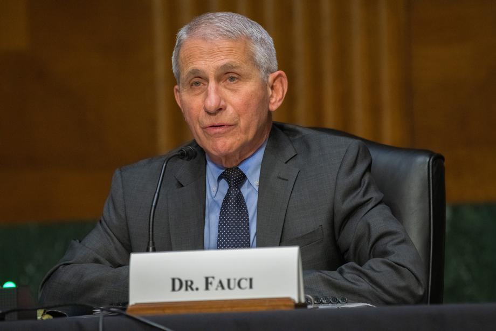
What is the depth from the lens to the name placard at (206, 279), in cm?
377.7
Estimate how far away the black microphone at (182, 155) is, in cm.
414.3
